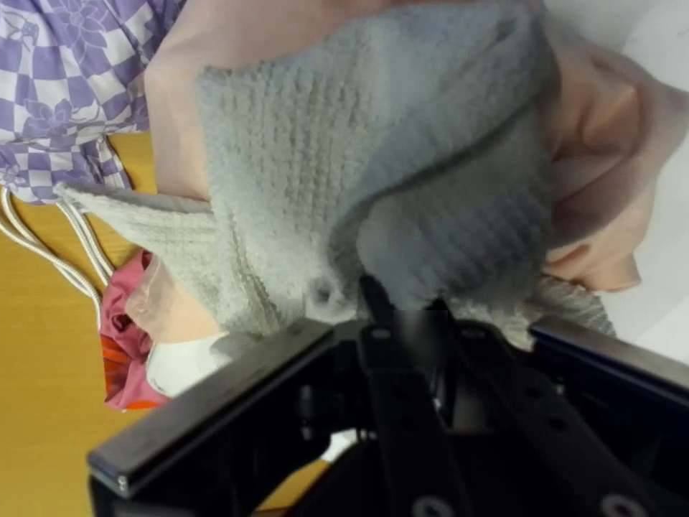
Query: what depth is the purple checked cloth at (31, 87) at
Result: 24.8 centimeters
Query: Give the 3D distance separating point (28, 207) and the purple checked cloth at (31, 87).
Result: 22.5 centimeters
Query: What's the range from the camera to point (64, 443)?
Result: 60.3 centimeters
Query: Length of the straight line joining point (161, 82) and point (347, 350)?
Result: 14.2 centimeters
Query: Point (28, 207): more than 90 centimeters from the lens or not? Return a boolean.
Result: False
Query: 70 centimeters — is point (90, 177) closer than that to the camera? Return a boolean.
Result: True
